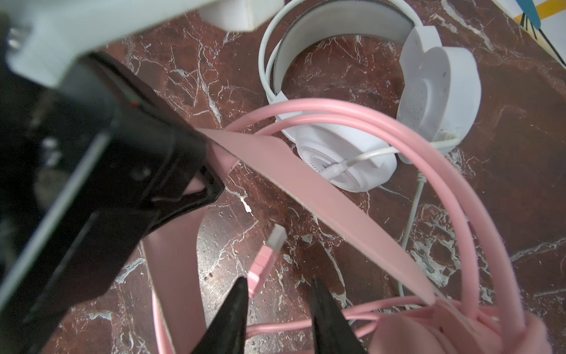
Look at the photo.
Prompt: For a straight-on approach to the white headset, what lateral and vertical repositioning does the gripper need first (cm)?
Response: 5.9cm to the right, 2.9cm up

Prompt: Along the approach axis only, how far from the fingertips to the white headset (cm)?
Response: 7.8cm

